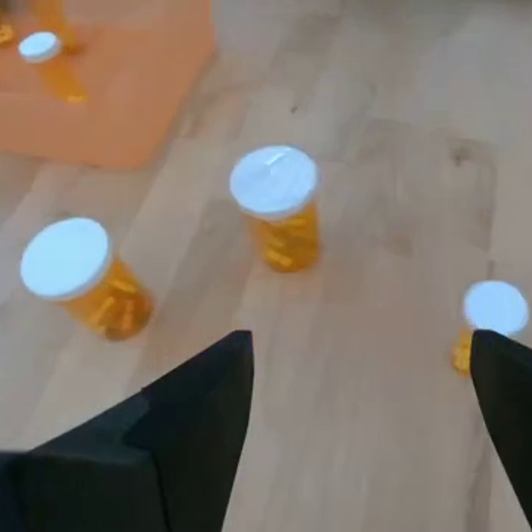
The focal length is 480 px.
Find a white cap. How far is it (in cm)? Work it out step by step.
Pixel: (274, 179)
Opposite edges: (231, 183), (316, 183)
Size in the image = 316 - 231 = 85 px
True size ~ 4.4 cm
Depth = focal length * true size / size in the image = 480 * 4.4 / 85 = 24.8 cm
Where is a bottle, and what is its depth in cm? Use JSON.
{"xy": [73, 271], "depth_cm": 22.8}
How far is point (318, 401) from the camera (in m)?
0.251
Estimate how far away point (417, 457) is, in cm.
23.3
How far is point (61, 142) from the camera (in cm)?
33.8
